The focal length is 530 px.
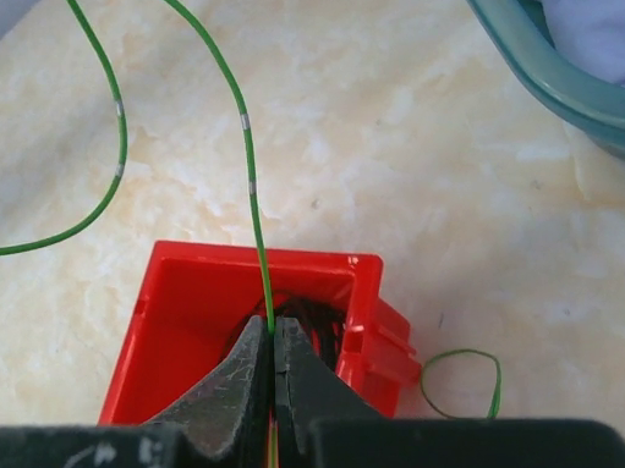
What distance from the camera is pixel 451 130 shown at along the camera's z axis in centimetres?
30.2

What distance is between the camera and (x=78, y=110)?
18.98 inches

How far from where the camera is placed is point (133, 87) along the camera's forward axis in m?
0.456

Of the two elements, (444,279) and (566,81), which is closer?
(566,81)

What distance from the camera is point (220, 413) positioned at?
0.079m

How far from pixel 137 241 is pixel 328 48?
0.631 feet

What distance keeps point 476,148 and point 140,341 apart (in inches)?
7.88

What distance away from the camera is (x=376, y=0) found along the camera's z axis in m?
0.366

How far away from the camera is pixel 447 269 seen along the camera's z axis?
0.272 meters

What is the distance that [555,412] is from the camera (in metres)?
0.226

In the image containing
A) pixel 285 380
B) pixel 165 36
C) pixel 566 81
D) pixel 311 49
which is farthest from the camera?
pixel 165 36

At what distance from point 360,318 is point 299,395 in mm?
111

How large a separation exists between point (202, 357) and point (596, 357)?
7.45 inches

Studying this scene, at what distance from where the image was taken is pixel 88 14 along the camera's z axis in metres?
0.542

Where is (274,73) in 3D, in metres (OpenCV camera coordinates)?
(-0.028, -0.115, 0.383)

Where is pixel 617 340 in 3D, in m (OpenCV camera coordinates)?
(0.129, 0.045, 0.227)

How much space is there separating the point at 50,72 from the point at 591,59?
496 mm

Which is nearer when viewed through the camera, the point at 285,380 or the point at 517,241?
the point at 285,380

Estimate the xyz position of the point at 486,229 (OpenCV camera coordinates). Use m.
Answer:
(0.087, -0.002, 0.271)

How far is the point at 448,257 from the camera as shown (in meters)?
0.274

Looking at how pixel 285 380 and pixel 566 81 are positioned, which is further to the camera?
pixel 566 81

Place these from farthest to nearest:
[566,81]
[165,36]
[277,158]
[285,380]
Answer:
[165,36], [277,158], [566,81], [285,380]

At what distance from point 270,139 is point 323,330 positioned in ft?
0.556
